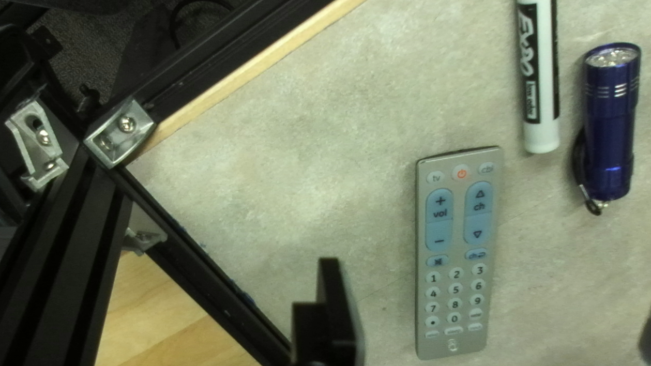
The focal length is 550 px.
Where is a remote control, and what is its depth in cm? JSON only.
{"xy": [457, 174], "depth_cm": 30.8}
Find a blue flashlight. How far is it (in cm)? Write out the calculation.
Location: (602, 147)
Edge pixels: (598, 214), (612, 43)
Span in pixels = √((612 - 598)² + (214 - 43)²) = 172 px
True span ≈ 9.8 cm
Distance = focal length × true span / span in pixels = 550 × 9.8 / 172 = 31.3 cm
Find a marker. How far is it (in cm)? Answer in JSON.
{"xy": [540, 12], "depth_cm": 26.2}
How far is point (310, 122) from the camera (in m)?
0.30
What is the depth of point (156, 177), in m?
0.31
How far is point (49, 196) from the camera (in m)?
0.24
